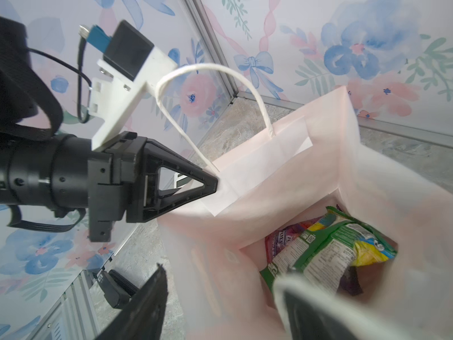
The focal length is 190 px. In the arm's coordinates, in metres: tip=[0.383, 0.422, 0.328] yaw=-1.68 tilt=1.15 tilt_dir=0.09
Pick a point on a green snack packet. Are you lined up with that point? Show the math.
Green snack packet: pixel (340, 244)
Where the gripper would land if it went straight down: (298, 308)
Offset right in the image ≈ 0.079 m
Offset up in the image ≈ 0.057 m
Image right, in the arm's axes = (cos(yaw), sin(yaw)) = (cos(-1.68), sin(-1.68)) = (-0.109, -0.994)
Image up, in the arm's axes = (-sin(yaw), cos(yaw)) = (0.994, -0.109)
Move = offset right · image right + offset up · image up = 0.079 · (-0.109, -0.994) + 0.057 · (0.994, -0.109) = (0.048, -0.085) m
New position = tip + move = (0.383, 0.422) + (0.048, -0.085) = (0.431, 0.337) m
Length of the move = √(0.048² + (-0.085)²) = 0.098 m
Lined up (within 0.02 m)? 0.098 ≥ 0.02, so no
